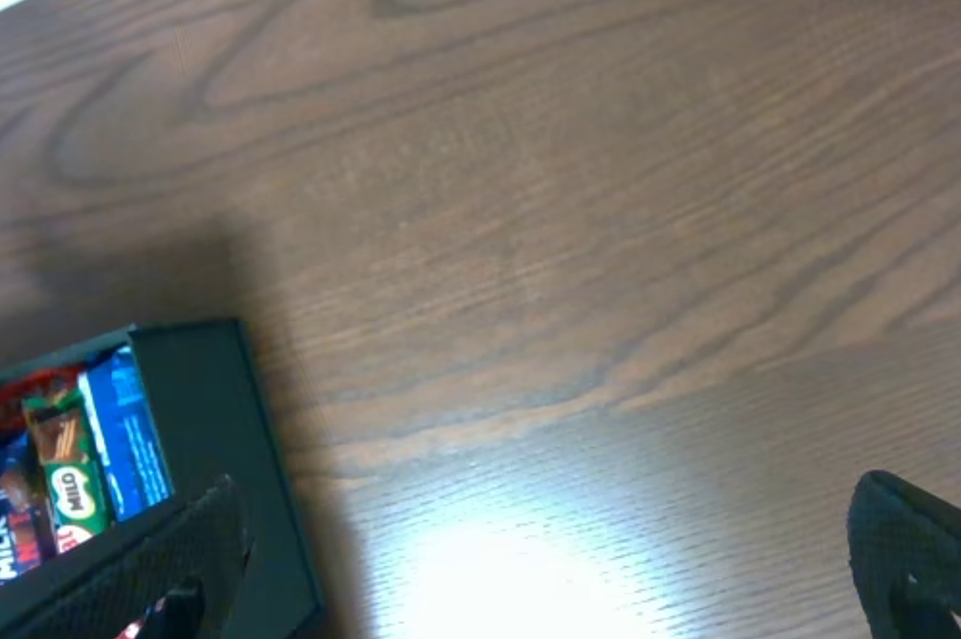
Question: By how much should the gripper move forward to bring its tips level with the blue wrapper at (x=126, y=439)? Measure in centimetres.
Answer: 17.4 centimeters from the fingertips.

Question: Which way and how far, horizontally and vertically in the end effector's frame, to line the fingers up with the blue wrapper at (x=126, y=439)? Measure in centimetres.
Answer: Go 20.3 centimeters left and 12.0 centimeters down.

